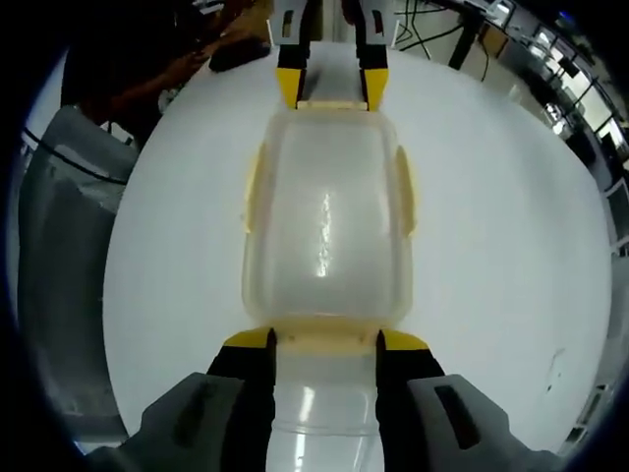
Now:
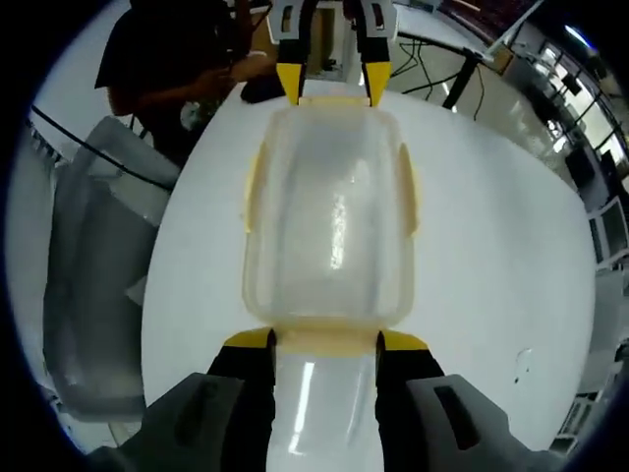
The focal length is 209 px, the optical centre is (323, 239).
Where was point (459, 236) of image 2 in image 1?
[491, 212]
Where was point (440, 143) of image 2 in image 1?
[451, 101]
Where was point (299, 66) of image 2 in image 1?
moved
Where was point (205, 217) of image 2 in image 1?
[155, 204]
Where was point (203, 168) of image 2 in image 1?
[160, 147]
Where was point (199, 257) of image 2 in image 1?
[147, 256]
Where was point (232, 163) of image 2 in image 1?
[190, 136]
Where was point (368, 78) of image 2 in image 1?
moved
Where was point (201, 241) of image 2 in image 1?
[150, 235]
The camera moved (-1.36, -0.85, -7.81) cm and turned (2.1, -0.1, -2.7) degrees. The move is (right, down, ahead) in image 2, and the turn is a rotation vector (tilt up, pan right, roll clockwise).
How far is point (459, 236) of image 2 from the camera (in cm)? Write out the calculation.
In image 1: (491, 212)
Lens distortion: too large to triangulate
Estimated depth ≈ 22.9 cm
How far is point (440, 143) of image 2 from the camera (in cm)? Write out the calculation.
In image 1: (451, 101)
Lens distortion: too large to triangulate
Estimated depth ≈ 27.3 cm
